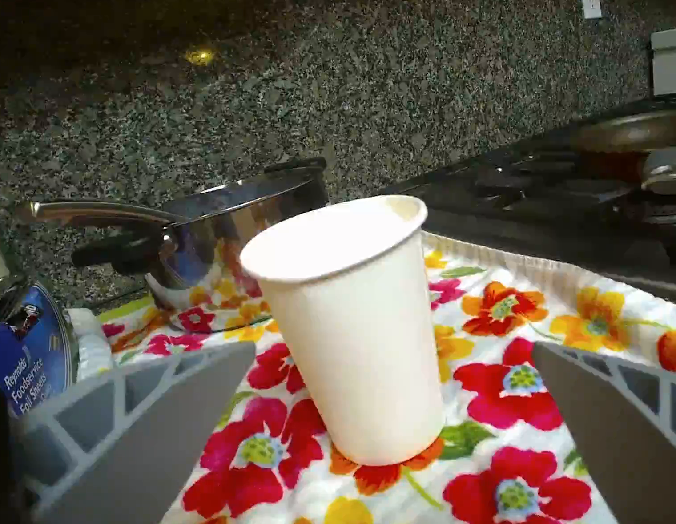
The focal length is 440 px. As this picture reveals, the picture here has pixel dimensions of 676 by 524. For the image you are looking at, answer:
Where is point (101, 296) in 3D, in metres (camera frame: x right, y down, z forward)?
(-0.312, 0.046, 0.573)

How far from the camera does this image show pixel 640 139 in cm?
44.9

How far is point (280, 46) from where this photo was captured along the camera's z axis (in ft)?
1.981

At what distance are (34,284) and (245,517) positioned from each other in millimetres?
264

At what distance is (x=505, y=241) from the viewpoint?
0.367 m

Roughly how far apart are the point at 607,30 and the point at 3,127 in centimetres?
120.7

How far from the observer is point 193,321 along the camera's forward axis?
384mm

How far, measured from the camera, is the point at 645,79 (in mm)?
999

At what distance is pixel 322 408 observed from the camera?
196 mm

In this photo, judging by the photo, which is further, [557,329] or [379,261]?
[557,329]

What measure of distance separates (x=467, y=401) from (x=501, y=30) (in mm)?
796

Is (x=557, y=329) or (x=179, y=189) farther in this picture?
(x=179, y=189)

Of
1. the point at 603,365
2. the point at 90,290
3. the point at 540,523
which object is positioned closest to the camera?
the point at 603,365

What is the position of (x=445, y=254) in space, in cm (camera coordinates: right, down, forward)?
(10.1, -0.6, 40.3)

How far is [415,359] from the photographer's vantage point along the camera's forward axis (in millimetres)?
177

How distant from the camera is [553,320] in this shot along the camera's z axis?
261 mm

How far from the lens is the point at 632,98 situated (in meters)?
0.985

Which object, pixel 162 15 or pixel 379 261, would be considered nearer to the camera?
pixel 379 261

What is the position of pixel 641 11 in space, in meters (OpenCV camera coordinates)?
(0.805, -0.669, 0.947)

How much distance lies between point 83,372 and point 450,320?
283 millimetres

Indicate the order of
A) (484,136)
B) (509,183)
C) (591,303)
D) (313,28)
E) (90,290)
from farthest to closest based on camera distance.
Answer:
(484,136) > (313,28) > (90,290) > (509,183) > (591,303)

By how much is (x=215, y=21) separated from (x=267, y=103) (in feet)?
0.425

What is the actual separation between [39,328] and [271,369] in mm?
163
